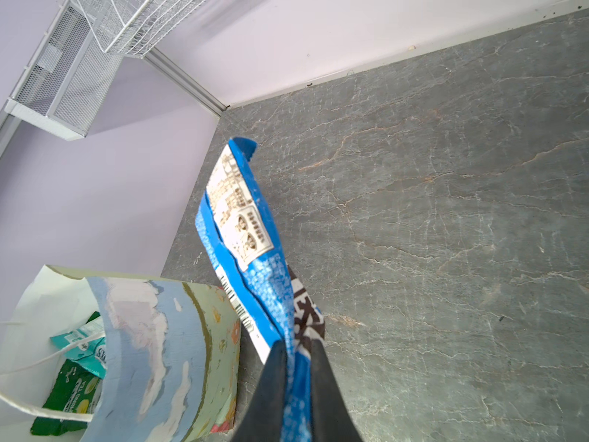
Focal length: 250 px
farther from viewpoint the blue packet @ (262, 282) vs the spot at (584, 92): The spot at (584, 92)
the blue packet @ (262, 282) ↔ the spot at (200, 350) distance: 267 millimetres
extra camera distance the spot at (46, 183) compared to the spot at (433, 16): 182 millimetres
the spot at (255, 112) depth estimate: 659 millimetres
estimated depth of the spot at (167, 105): 696 millimetres
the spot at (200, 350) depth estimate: 308 millimetres
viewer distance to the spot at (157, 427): 250 millimetres
